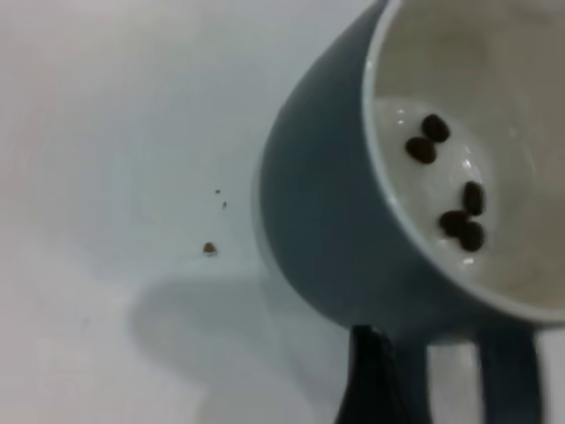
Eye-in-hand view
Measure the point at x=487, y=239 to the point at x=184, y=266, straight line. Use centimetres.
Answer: 10.8 centimetres
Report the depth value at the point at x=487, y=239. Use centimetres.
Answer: 19.5 centimetres
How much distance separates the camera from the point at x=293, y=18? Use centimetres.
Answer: 19.3 centimetres
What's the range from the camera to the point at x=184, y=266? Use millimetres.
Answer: 174 millimetres
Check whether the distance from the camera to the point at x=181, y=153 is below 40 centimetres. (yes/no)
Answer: yes
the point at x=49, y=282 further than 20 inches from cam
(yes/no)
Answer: no
